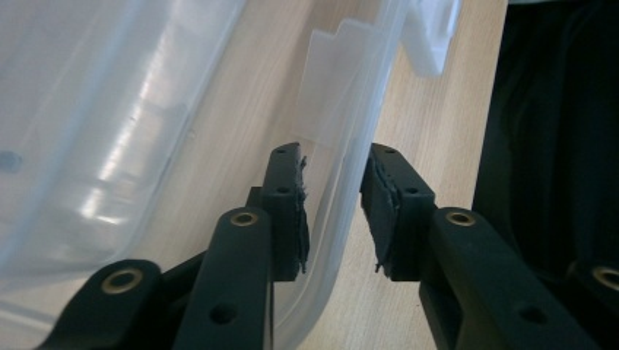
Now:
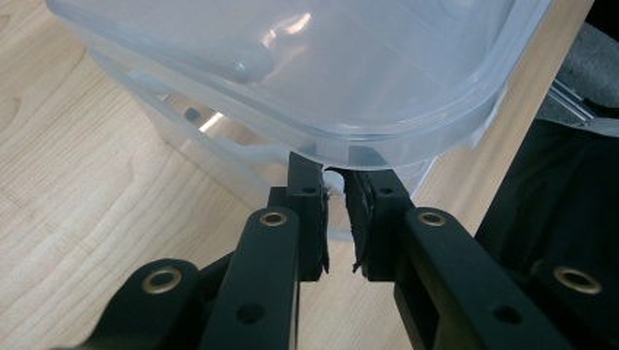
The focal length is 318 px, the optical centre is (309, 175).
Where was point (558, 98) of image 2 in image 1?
out of view
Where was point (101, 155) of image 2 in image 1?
out of view
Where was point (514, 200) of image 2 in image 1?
[509, 121]
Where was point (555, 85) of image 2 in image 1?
out of view
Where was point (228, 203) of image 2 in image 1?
hidden
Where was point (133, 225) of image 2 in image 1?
out of view
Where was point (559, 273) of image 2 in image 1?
on the gripper
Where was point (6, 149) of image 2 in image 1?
out of view
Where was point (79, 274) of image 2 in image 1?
out of view
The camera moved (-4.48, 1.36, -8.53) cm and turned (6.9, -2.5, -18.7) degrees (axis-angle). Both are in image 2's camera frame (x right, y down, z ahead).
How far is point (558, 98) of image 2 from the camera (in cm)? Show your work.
Same point in image 1: out of view, so can't triangulate
Depth by eye ~ 121.5 cm
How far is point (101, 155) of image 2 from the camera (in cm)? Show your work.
Same point in image 1: out of view, so can't triangulate
Depth by eye ~ 23.7 cm
